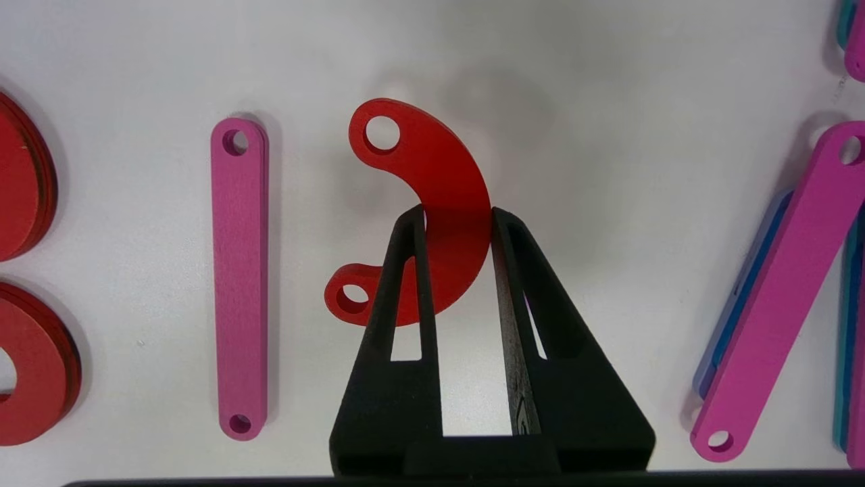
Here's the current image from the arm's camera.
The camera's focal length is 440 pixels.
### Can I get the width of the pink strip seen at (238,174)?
20 millimeters.

